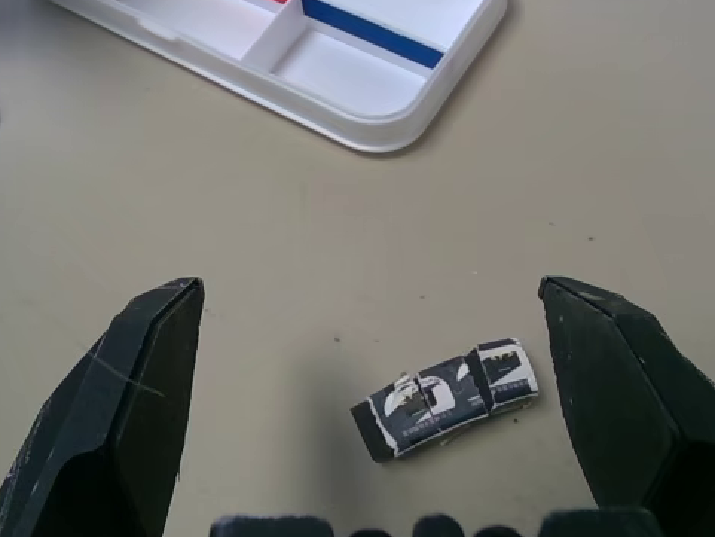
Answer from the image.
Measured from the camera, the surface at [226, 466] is 155 mm away.
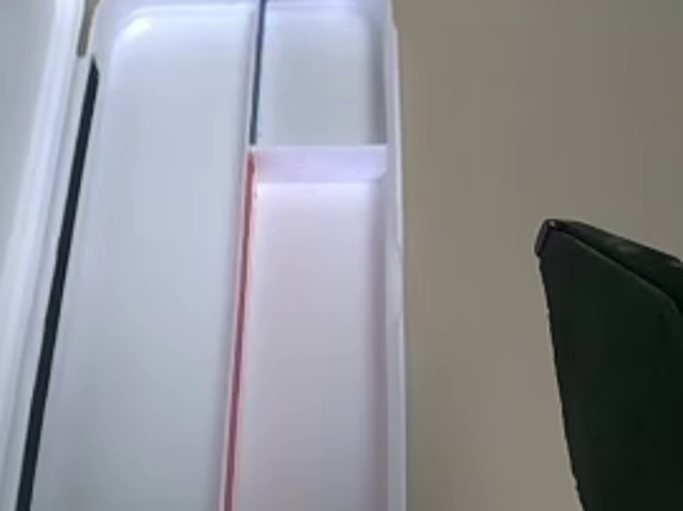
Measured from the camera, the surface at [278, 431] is 231 mm away.
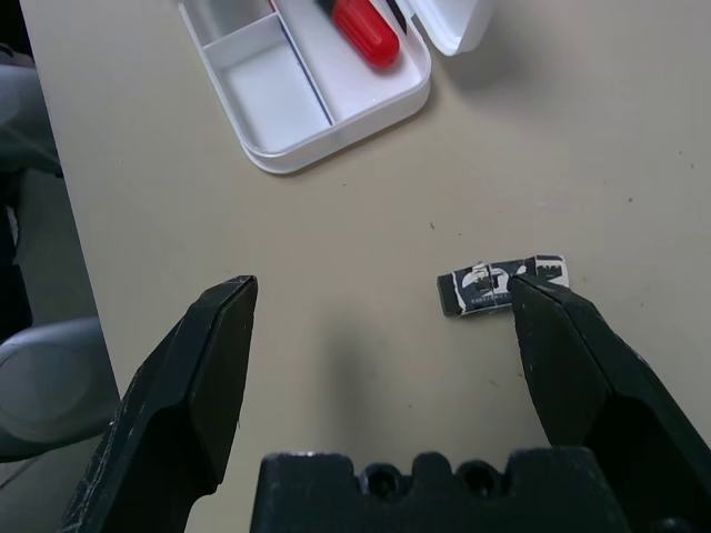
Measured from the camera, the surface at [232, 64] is 196 mm away.
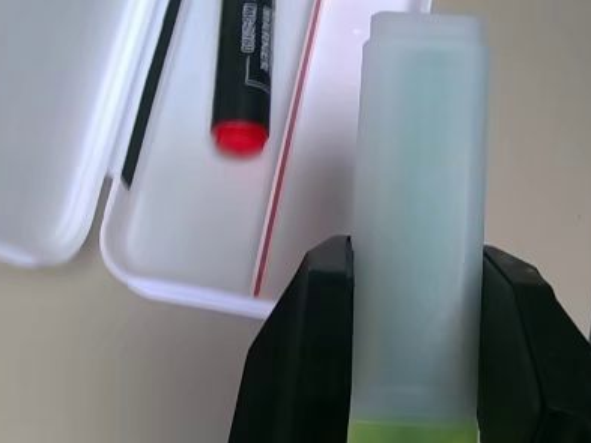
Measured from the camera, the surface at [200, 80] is 204 mm away.
